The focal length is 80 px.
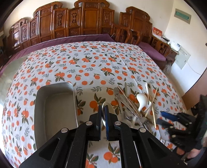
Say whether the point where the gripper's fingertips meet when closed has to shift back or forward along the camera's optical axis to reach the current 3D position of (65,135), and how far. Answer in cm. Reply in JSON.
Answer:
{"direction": "back", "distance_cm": 7.2}

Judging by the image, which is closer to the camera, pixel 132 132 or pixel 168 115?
pixel 132 132

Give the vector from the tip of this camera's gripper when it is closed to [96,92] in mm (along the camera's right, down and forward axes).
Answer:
(-23, -21, 143)

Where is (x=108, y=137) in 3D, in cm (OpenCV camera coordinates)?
(0.5, 4.8, 6.7)

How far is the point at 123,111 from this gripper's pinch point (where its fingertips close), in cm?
13.6

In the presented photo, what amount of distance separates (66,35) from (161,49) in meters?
1.555

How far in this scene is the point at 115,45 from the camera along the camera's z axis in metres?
0.550

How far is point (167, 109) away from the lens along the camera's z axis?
0.861ft

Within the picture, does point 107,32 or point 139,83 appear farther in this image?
point 107,32

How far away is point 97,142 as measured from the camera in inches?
6.96

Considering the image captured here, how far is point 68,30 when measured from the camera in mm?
851

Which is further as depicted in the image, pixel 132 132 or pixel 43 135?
pixel 43 135

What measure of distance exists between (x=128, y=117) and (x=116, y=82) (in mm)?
142

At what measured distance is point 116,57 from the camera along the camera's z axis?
430 mm

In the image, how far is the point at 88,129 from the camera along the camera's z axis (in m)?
0.074

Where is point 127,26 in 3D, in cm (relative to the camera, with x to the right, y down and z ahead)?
(39.8, -102.2, 98.4)

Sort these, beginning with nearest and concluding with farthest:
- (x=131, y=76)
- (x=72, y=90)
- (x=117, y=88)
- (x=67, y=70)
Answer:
1. (x=72, y=90)
2. (x=117, y=88)
3. (x=67, y=70)
4. (x=131, y=76)

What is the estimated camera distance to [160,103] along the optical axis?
0.913 feet

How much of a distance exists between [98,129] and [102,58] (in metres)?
0.380

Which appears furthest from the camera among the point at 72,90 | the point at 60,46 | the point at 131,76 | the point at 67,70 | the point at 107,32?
the point at 107,32

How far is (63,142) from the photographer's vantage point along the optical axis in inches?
1.94

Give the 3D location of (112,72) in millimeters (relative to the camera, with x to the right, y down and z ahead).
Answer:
(39, -70, 346)

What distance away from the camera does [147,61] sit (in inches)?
18.63

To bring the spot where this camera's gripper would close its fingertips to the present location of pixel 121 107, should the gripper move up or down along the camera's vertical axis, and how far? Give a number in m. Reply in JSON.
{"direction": "down", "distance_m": 0.030}

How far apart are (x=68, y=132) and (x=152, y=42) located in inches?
66.99

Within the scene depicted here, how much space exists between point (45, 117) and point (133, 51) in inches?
25.48

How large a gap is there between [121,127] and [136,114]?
0.190 m
